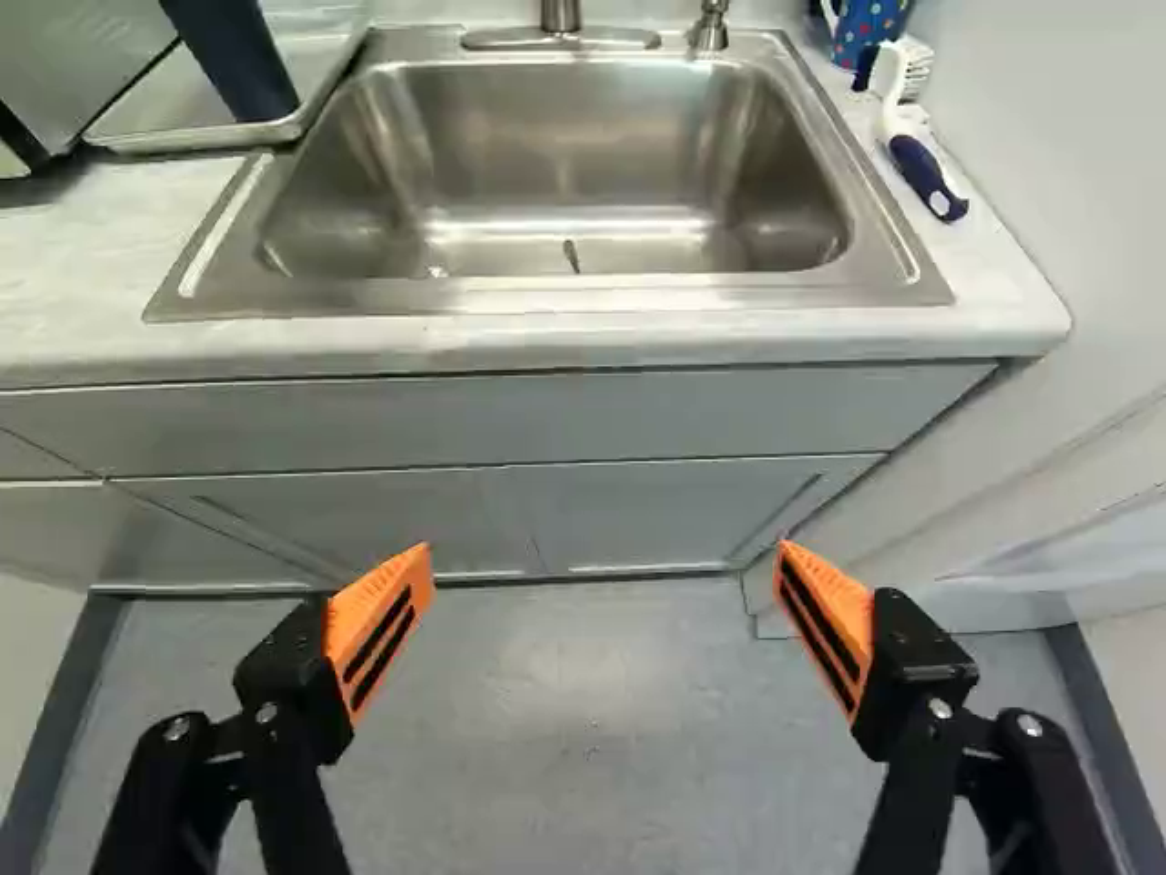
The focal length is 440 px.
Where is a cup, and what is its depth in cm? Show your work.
Position in the image: (232, 57)
Edge pixels: (202, 70), (269, 33)
Size in pixels = sqrt((269 - 202)^2 + (70 - 33)^2) = 77 px
True size ≈ 7.4 cm
Distance from the camera = focal length * true size / size in pixels = 440 * 7.4 / 77 = 42.3 cm
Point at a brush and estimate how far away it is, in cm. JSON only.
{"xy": [922, 154], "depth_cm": 39.5}
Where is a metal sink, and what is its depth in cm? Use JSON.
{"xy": [583, 164], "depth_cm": 63.5}
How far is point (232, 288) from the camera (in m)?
0.34
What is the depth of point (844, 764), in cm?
90.7
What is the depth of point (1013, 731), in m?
0.10
